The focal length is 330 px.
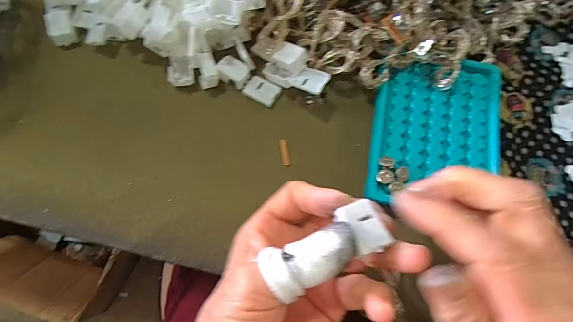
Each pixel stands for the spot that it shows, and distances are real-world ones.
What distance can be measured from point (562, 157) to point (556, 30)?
0.415ft

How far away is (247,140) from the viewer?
0.269 metres

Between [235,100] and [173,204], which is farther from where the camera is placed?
[235,100]

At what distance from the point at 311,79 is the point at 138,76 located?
14.9 cm

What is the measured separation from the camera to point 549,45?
0.298 meters

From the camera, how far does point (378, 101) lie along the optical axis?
10.47 inches

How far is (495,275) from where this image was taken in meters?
0.135

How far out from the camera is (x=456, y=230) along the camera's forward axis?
14.3cm

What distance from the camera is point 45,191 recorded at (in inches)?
9.75

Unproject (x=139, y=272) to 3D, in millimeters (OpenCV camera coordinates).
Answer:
(-310, 236, 687)

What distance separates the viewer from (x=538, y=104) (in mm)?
274

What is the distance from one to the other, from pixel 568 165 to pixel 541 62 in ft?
0.310

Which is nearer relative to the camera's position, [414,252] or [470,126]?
[414,252]

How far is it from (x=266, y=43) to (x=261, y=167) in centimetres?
10.1

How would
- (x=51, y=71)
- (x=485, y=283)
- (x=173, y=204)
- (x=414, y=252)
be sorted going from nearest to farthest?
(x=485, y=283) → (x=414, y=252) → (x=173, y=204) → (x=51, y=71)

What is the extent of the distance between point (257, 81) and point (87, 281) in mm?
638

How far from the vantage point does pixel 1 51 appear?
0.902 feet

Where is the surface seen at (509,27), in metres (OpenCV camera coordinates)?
(0.189, -0.114, 0.276)

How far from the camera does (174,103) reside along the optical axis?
10.81 inches

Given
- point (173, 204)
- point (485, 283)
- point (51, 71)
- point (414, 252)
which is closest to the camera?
point (485, 283)

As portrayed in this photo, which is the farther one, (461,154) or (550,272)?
(461,154)

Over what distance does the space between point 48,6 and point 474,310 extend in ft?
1.246

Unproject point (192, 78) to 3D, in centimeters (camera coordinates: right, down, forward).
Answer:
(-8.0, -7.0, 27.5)
